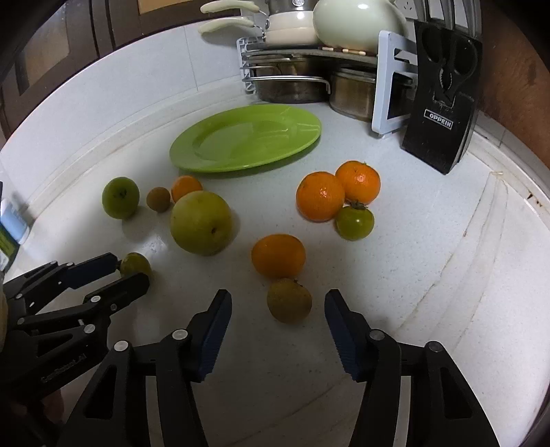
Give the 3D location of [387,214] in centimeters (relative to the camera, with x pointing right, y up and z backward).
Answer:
(10.1, 2.0, -17.8)

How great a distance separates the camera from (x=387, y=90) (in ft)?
0.662

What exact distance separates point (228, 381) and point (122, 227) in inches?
8.05

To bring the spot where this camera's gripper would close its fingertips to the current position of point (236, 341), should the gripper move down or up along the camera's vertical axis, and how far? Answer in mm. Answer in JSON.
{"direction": "down", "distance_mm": 31}

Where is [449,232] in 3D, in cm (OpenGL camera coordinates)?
(16.8, 0.3, -15.8)

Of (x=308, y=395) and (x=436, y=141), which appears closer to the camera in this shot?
(x=308, y=395)

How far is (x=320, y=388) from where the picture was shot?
100 mm

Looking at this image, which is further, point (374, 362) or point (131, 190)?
point (131, 190)

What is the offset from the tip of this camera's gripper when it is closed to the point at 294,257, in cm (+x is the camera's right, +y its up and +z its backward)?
(0.9, 2.3, -0.3)

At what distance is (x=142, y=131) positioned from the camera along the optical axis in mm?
391

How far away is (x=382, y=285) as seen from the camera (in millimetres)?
137

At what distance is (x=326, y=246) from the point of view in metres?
0.163

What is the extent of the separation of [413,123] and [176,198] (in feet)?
1.006

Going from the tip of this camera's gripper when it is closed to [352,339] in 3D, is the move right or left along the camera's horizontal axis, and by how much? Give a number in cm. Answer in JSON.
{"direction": "right", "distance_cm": 2.7}

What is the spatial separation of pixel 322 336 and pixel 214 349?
0.071m

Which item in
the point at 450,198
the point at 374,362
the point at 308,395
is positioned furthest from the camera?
the point at 450,198

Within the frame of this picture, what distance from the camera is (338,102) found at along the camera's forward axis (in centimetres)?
32.4

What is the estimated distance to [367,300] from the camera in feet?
0.434

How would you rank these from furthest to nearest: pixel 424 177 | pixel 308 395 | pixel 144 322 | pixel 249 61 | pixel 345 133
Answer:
pixel 249 61
pixel 345 133
pixel 424 177
pixel 144 322
pixel 308 395

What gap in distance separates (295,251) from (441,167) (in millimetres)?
245

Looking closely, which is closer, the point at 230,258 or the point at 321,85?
the point at 230,258

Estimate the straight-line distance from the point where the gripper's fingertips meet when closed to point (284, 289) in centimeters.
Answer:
1.1

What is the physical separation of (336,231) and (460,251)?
0.421 feet

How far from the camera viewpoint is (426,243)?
0.155 metres

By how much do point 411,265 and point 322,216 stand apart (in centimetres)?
8.4

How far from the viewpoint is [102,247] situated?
184 mm

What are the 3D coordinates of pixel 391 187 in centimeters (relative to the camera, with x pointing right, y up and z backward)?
(12.2, 5.2, -20.2)
